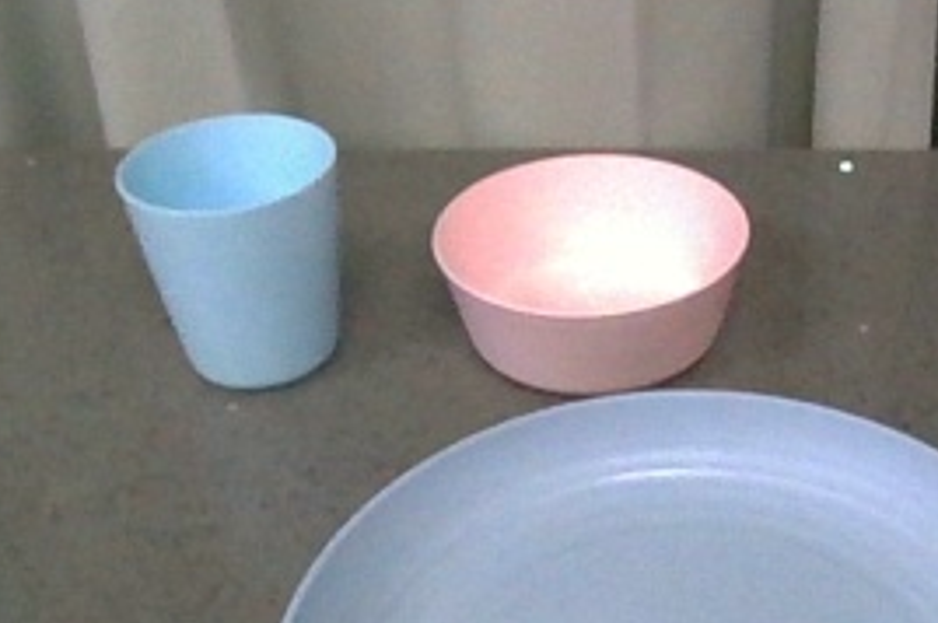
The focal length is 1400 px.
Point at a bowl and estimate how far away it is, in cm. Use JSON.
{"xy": [589, 267], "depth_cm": 57.5}
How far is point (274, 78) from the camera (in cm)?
66.9
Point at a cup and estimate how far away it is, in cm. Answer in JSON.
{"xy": [225, 267], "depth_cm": 47.7}
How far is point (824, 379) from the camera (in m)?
0.519
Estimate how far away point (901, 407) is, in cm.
50.5
